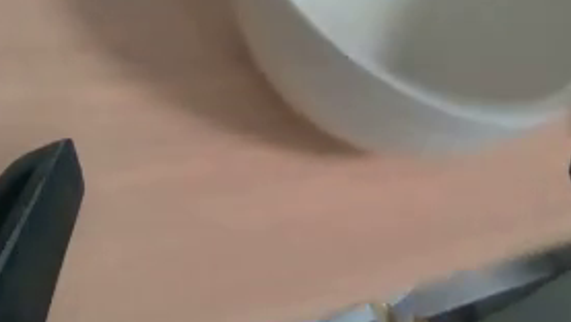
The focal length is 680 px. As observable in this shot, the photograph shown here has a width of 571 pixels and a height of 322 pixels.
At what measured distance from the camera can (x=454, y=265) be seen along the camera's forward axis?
24.7 cm

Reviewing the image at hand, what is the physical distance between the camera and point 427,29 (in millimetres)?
285

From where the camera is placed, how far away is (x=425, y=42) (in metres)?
0.28

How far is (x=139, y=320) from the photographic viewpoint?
0.19m
